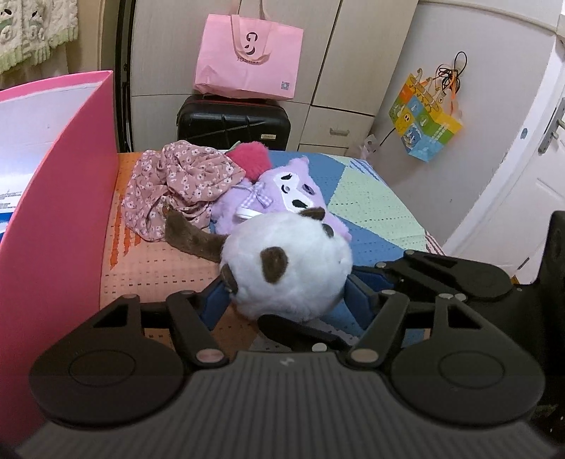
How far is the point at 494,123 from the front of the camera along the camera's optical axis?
0.56 m

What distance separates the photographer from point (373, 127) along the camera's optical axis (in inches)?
46.34

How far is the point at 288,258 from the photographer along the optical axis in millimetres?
133

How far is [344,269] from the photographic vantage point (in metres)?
0.14

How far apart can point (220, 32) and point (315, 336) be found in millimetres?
839

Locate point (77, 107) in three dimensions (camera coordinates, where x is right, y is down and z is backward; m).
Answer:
(-0.197, -0.105, -0.175)

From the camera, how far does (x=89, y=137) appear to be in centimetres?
13.5

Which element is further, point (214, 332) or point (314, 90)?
point (314, 90)

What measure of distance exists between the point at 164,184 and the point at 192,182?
0.121 ft

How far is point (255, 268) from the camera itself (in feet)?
0.44

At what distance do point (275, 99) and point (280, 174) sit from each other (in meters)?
0.67

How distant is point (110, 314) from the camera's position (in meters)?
0.07

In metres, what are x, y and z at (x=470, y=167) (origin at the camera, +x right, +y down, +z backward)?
(0.581, -0.160, -0.667)

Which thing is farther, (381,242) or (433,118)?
(433,118)

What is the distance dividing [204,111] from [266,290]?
0.72 m

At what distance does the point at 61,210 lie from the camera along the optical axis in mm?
95

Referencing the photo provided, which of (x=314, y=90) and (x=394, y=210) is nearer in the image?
(x=394, y=210)

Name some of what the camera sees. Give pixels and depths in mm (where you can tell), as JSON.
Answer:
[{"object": "patchwork bed cover", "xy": [371, 198], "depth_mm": 317}, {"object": "door", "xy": [540, 187]}, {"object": "black suitcase", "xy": [233, 122], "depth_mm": 736}, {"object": "pink fuzzy toy", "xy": [253, 159], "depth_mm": 246}, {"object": "pink bag", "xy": [247, 57], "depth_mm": 691}, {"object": "floral cloth", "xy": [177, 184], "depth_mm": 195}]
